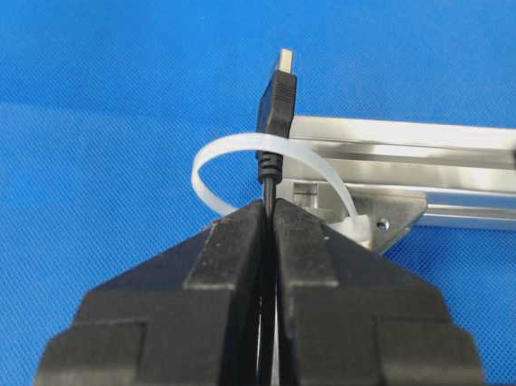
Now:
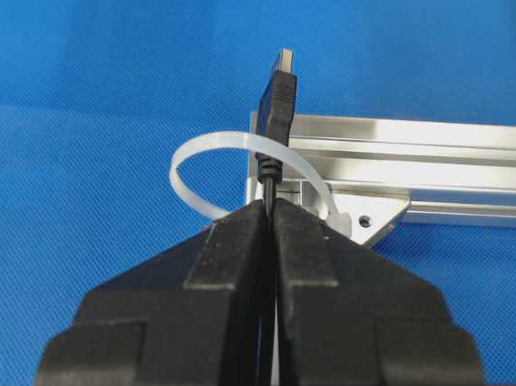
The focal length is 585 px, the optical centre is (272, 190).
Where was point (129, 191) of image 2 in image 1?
[145, 192]
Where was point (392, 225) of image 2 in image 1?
[408, 228]
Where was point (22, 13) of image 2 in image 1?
[38, 13]
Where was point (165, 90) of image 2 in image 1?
[181, 90]
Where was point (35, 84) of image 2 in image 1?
[51, 84]
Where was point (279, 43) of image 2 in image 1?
[293, 44]
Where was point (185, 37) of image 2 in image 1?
[200, 38]
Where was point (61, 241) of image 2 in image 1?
[78, 241]
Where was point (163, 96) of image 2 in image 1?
[178, 97]
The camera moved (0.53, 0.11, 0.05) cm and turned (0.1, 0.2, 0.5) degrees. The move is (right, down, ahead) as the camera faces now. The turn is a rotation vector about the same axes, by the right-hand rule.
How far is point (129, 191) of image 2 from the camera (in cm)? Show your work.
Same point in image 1: (145, 192)
Lens distortion: small
With the camera's turn undone = (145, 192) rotated by (-0.1, -0.2, -0.5) degrees = (143, 194)
Disparity in x = 143 - 129 = 14 px
Pixels from centre = 143 - 272 = -129 px
Depth = (focal length × move right - pixels from centre × move ahead) / disparity = (585 × 0.53 - (-129) × 0.05) / 14 = (310.05 - (-6.45)) / 14 = 316.5 / 14 = 22.6 cm
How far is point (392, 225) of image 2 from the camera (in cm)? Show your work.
Same point in image 1: (408, 228)
Lens distortion: small
With the camera's turn undone = (408, 228) rotated by (-0.1, -0.2, -0.5) degrees = (406, 228)
Disparity in x = 406 - 392 = 14 px
Pixels from centre = 406 - 272 = 134 px
Depth = (focal length × move right - pixels from centre × move ahead) / disparity = (585 × 0.53 - 134 × 0.05) / 14 = (310.05 - 6.7) / 14 = 303.35 / 14 = 21.7 cm
